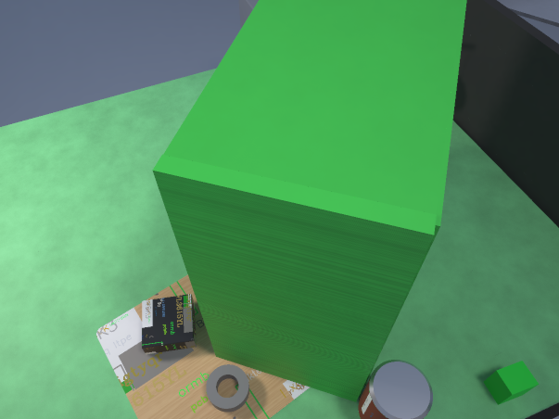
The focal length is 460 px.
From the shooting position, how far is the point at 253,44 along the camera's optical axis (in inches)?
17.80

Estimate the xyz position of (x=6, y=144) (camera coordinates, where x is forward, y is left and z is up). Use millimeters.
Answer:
(966, 597, 142)

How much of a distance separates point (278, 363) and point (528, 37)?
651mm

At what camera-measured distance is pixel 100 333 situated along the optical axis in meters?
0.706

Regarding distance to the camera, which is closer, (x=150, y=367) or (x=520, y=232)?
(x=150, y=367)

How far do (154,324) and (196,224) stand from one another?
352 millimetres

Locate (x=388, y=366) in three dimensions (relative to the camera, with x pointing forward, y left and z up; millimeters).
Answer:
(568, -133, -193)

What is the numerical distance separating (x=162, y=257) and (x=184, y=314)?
0.449 ft

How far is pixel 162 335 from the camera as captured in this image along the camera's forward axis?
676mm

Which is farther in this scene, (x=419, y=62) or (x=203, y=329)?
(x=203, y=329)

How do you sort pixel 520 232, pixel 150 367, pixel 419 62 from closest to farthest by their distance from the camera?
pixel 419 62 < pixel 150 367 < pixel 520 232

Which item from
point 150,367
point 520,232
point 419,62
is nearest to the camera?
point 419,62

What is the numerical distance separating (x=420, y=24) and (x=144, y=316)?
1.788ft

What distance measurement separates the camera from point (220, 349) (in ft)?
2.130

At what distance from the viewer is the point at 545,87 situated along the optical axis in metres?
0.767

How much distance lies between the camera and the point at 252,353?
24.45 inches

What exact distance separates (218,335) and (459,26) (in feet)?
1.501

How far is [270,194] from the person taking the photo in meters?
0.336

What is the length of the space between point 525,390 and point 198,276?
463mm

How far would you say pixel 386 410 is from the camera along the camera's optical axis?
0.538 m

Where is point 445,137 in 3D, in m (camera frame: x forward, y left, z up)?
(0.370, -0.131, 0.057)

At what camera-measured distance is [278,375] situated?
66.3 centimetres
